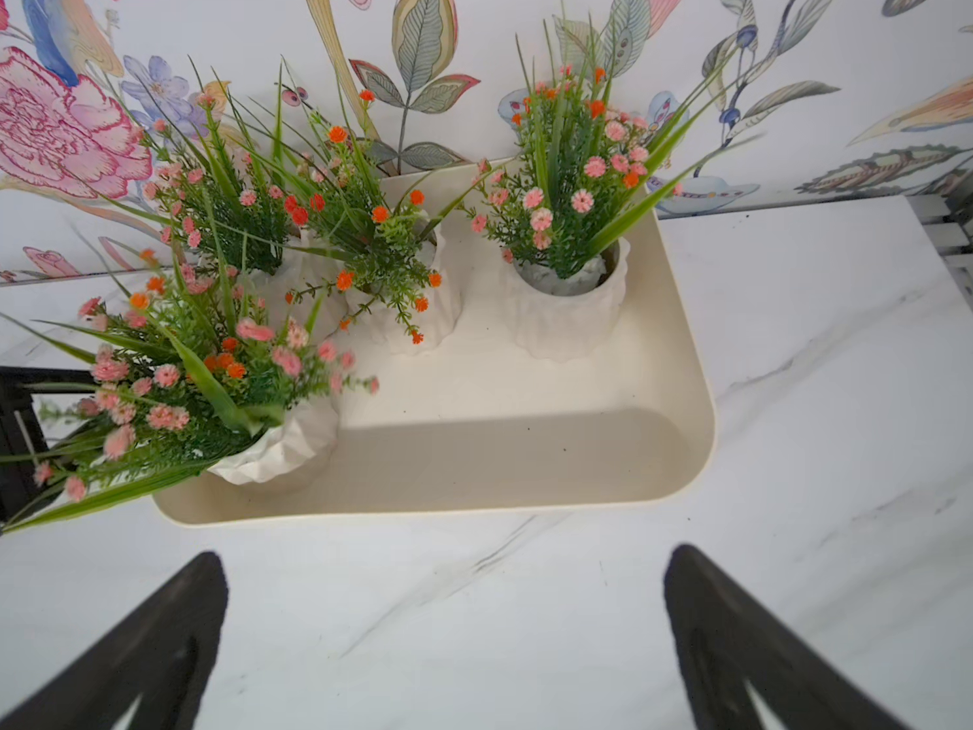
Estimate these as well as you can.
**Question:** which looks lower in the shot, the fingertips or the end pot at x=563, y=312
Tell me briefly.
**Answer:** The fingertips are lower in the shot.

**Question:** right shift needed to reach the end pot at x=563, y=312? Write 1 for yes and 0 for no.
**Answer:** 1

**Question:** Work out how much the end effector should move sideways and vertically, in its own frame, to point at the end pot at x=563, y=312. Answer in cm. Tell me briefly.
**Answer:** Go 8 centimetres right and 3 centimetres down.

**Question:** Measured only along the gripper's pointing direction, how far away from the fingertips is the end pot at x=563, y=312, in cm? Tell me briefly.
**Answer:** Something like 21 centimetres.

